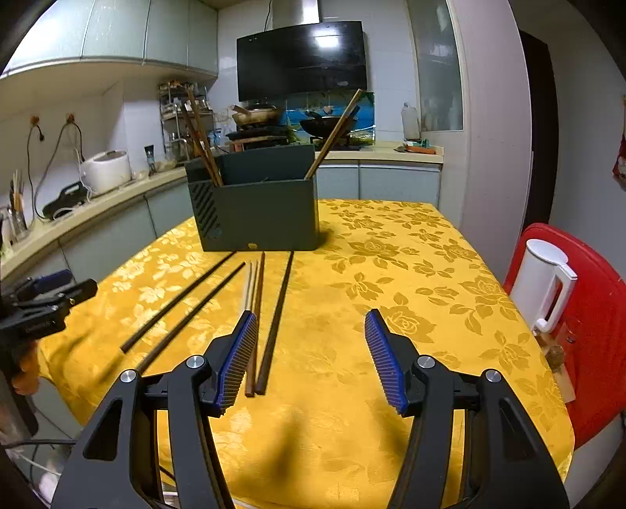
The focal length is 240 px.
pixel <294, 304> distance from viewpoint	270 millimeters
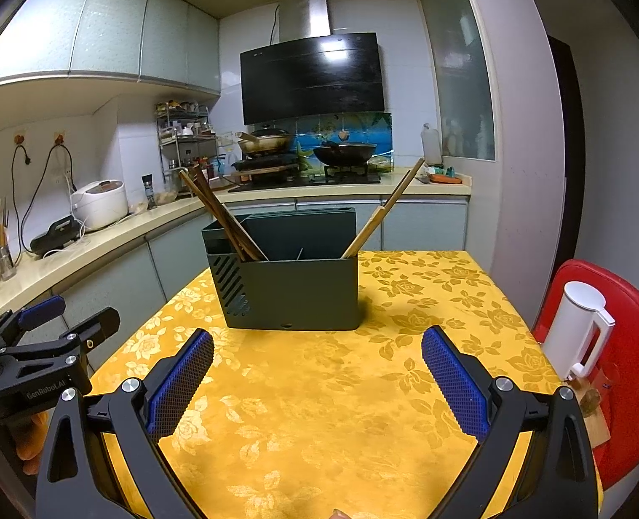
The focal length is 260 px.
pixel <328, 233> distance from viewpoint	359 millimeters
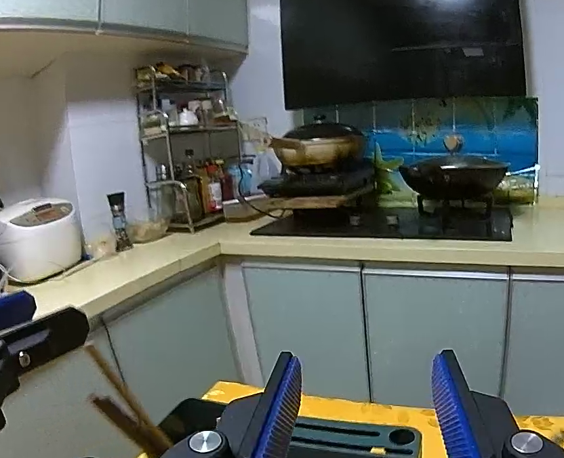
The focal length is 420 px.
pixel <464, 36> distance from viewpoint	1138 millimeters
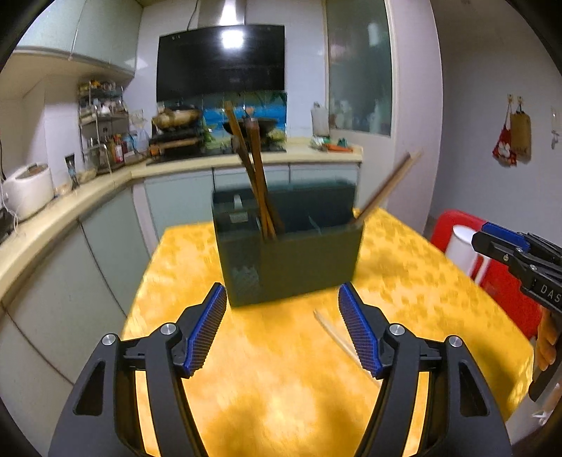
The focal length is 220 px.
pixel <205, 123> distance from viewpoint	1302 millimeters
